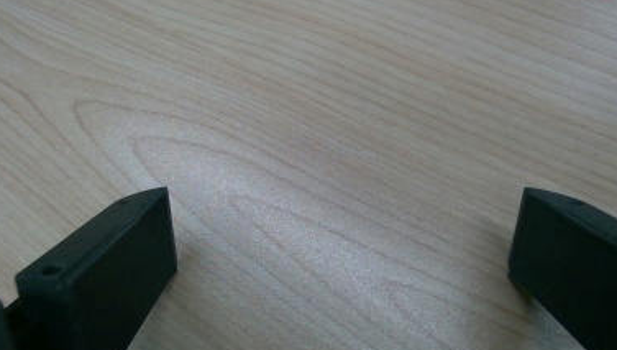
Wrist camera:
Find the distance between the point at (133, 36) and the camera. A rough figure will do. 14 cm
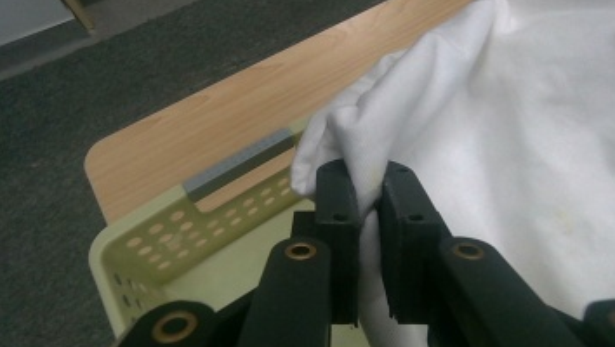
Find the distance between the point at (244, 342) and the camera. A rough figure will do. 5 cm
